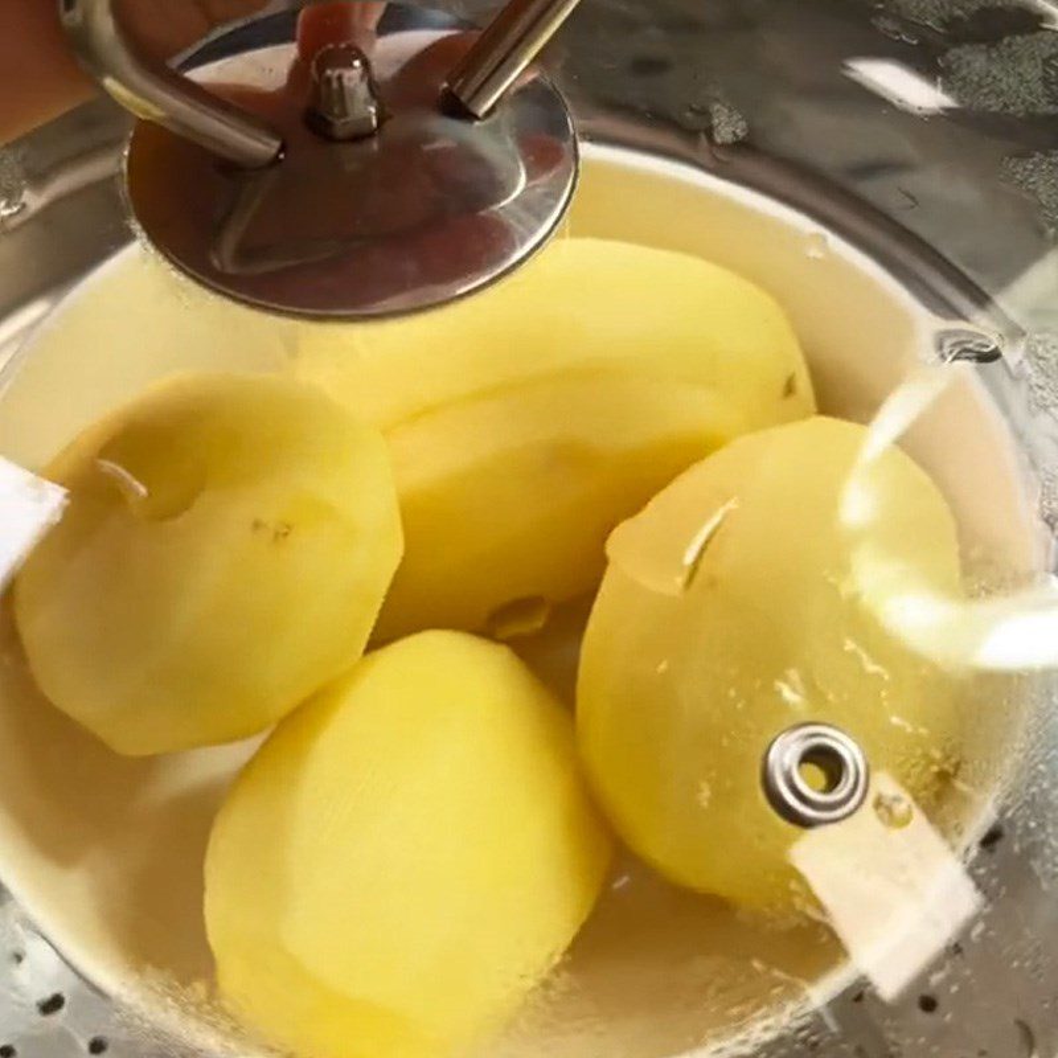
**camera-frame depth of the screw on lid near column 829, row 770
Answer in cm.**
36.3

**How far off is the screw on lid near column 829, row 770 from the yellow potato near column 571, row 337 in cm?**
9.0

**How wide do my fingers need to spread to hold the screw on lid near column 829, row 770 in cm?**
1.6

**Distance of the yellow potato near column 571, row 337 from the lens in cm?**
40.5

